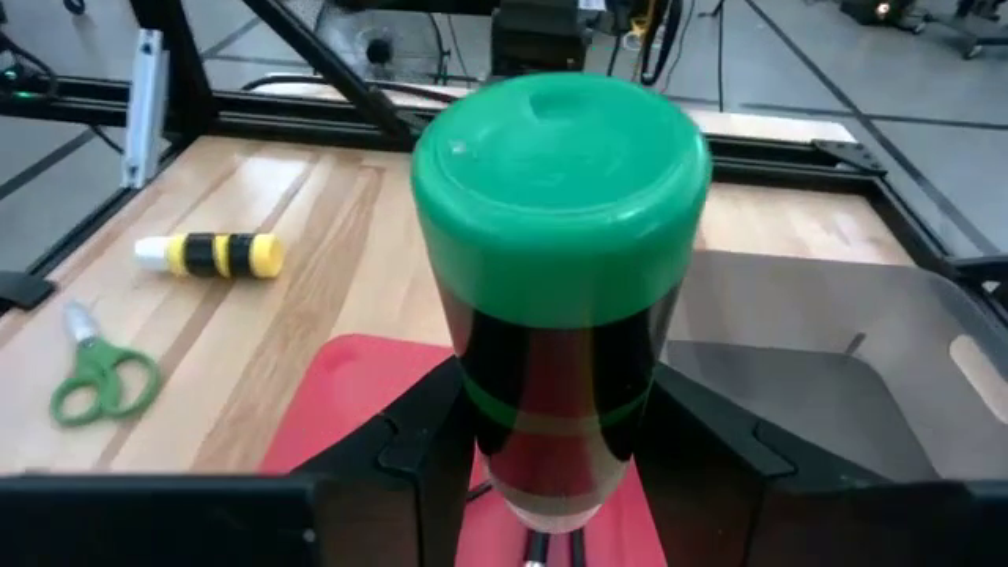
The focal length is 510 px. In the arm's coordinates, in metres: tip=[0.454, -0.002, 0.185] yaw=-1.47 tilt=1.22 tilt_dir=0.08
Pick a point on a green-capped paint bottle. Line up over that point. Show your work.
Green-capped paint bottle: at (559, 237)
Where the gripper would land: (553, 372)
Gap right in the image ~ -0.008 m
Gap up in the image ~ -0.028 m, after correcting for the viewing angle (in raw pixels, the point is above the landing spot)
Image right, in the arm's axes = (cos(yaw), sin(yaw)) = (cos(-1.47), sin(-1.47)) = (0.101, -0.995)
Image up, in the arm's axes = (-sin(yaw), cos(yaw)) = (0.995, 0.101)
Move = gap right * image right + gap up * image up = -0.008 * (0.101, -0.995) + (-0.028) * (0.995, 0.101) = (-0.029, 0.005) m
Target = tip + move = (0.454, -0.002) + (-0.029, 0.005) = (0.425, 0.003) m
Length of the move = sqrt((-0.029)**2 + 0.005**2) = 0.029 m
Lined up before moving (within 0.02 m)? 0.029 >= 0.02, so no
